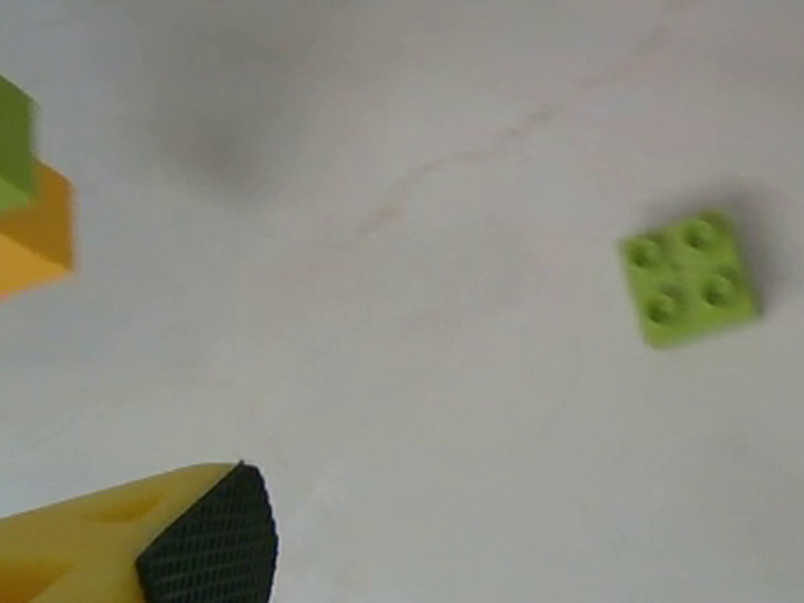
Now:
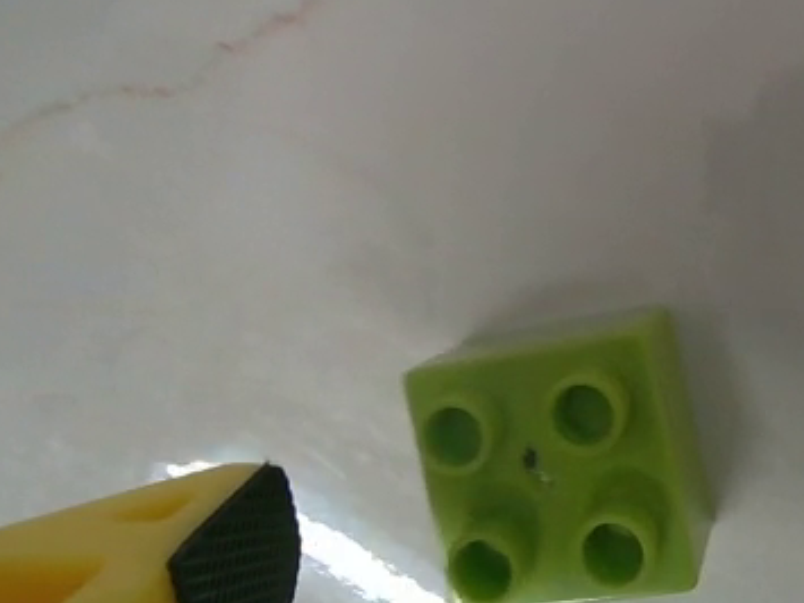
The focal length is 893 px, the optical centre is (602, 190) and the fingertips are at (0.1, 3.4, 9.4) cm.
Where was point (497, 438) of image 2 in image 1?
[661, 254]
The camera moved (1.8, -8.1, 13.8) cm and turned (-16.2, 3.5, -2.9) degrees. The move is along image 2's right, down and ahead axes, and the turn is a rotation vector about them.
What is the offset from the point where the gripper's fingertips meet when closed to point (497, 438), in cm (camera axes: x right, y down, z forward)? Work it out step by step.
Same point in image 1: (661, 254)
Lens distortion: small
With the camera's turn undone = (661, 254) rotated by (16.2, -3.5, 2.9) degrees = (610, 0)
Shift in y = 0 − 438 = -438 px
Pixels from centre = 0 − 190 = -190 px
Depth = (focal length × move down − pixels from centre × move ahead) / shift = (893 × (-8.1) − (-190) × 13.8) / (-438) = (-7233.3 − (-2622)) / (-438) = -4611.3 / (-438) = 10.5 cm
Right of the camera = (x − centre x) × depth / focal length = (497 − 602) × 10.5 / 893 = -1.2 cm
Down from the camera = (y − centre y) × depth / focal length = (438 − 190) × 10.5 / 893 = 2.9 cm
Offset = (right, down, depth) − fingertips = (-1.2, 2.9, 10.5) − (0.1, 3.4, 9.4) = (-1.3, -0.5, 1.1) cm
Is that point where the fingertips would close? maybe
